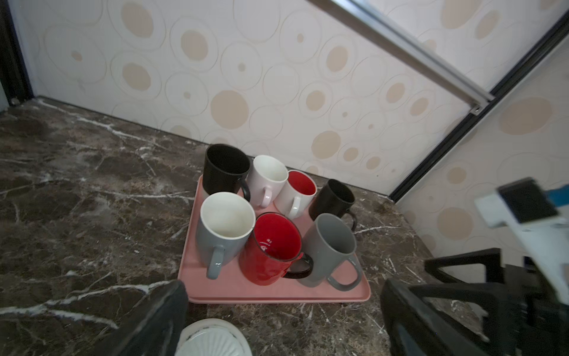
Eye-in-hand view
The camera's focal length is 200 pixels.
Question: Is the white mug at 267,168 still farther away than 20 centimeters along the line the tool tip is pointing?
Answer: Yes.

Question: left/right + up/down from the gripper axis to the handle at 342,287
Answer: 11.0 centimeters to the right and 23.9 centimeters down.

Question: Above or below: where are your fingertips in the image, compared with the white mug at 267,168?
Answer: Below.

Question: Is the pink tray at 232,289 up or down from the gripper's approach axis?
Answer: Down.

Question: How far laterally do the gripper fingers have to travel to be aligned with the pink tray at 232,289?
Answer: 8.0 centimeters to the left.

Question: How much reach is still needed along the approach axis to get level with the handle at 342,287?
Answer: Approx. 17.5 centimeters.

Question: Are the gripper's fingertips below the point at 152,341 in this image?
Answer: No.

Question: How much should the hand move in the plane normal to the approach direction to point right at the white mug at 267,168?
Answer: 3.2 centimeters to the left and 9.9 centimeters down.

